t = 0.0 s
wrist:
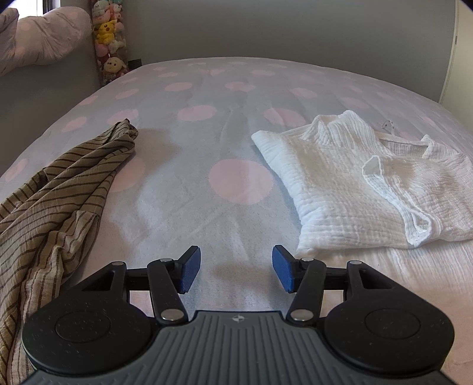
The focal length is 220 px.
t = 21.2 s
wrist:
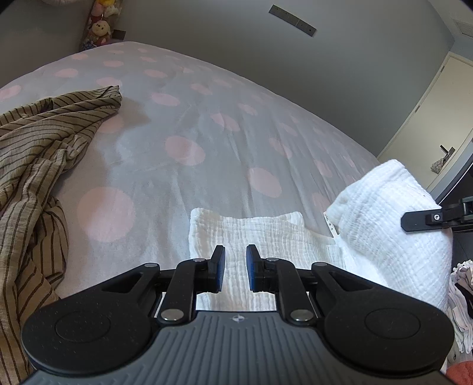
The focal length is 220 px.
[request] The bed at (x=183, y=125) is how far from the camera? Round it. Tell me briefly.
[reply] Roughly 16 inches.
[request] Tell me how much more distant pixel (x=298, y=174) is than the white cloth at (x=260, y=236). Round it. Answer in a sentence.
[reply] Depth difference is 8 inches.
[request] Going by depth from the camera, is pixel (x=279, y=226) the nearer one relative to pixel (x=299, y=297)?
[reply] No
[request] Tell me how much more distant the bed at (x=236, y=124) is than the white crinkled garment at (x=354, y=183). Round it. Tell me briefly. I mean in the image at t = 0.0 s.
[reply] 4 inches farther.
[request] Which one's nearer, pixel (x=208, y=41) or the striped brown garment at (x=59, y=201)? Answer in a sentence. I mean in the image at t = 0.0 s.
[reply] It looks like the striped brown garment at (x=59, y=201) is nearer.
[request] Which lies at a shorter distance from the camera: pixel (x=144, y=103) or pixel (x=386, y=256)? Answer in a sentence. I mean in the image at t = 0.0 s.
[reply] I'd say pixel (x=386, y=256).
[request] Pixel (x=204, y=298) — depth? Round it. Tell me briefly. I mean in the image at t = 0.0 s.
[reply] 6 inches.
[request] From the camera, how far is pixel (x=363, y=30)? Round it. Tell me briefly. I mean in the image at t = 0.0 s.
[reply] About 45 inches.
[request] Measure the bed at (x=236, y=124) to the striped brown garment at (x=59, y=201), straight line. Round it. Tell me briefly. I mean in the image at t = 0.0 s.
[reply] Roughly 10 inches.
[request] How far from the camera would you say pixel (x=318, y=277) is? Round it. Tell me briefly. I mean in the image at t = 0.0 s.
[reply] Approximately 3 inches.
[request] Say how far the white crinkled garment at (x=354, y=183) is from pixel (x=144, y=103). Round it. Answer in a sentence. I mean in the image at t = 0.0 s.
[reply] It's about 17 inches.
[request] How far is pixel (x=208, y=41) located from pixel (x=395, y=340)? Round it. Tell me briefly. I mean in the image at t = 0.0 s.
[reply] roughly 72 inches
